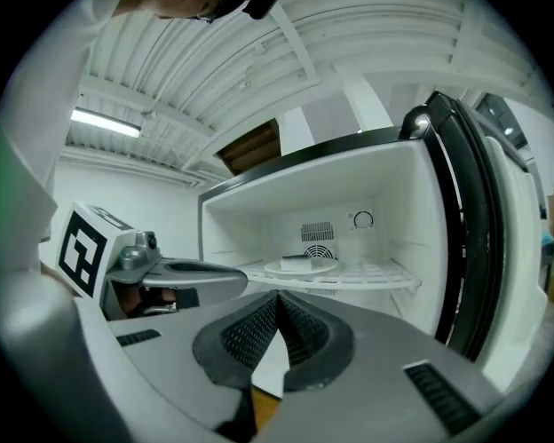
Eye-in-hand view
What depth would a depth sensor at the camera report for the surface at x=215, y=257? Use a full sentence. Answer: The surface at x=215, y=257 sits 405 millimeters from the camera.
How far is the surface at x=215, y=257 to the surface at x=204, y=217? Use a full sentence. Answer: The real-world distance between the surface at x=215, y=257 and the surface at x=204, y=217 is approximately 134 millimeters.
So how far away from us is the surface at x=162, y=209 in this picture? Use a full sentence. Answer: The picture puts the surface at x=162, y=209 at a depth of 3779 millimeters.
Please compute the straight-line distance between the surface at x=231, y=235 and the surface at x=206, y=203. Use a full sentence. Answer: The surface at x=231, y=235 and the surface at x=206, y=203 are 142 millimeters apart.
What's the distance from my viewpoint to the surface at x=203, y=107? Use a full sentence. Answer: The surface at x=203, y=107 is at a depth of 2132 millimeters.
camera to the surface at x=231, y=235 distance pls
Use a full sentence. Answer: The depth of the surface at x=231, y=235 is 468 millimeters.
